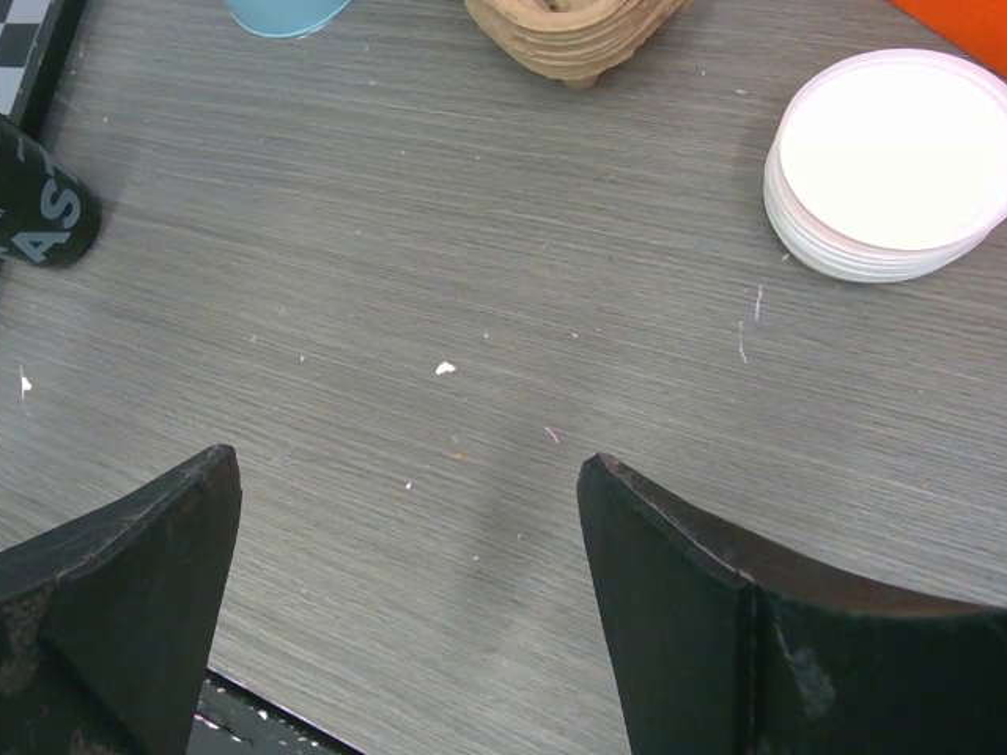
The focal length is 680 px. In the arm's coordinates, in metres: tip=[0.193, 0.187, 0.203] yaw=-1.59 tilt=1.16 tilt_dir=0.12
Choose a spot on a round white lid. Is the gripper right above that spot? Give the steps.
Round white lid: pixel (908, 150)
Spot straight below the gripper: (536, 523)
Offset right in the image ≈ 0.163 m
Offset up in the image ≈ 0.140 m
Image right, in the arm's axes = (cos(yaw), sin(yaw)) = (cos(-1.59), sin(-1.59)) = (-0.019, -1.000)
Image up, in the arm's axes = (-sin(yaw), cos(yaw)) = (1.000, -0.019)
Move = offset right × image right + offset up × image up = 0.163 × (-0.019, -1.000) + 0.140 × (1.000, -0.019) = (0.137, -0.166) m
Target = tip + move = (0.193, 0.187) + (0.137, -0.166) = (0.330, 0.021) m
Distance to move = √(0.137² + (-0.166)²) = 0.215 m
Lined up (within 0.02 m)? 0.215 ≥ 0.02, so no
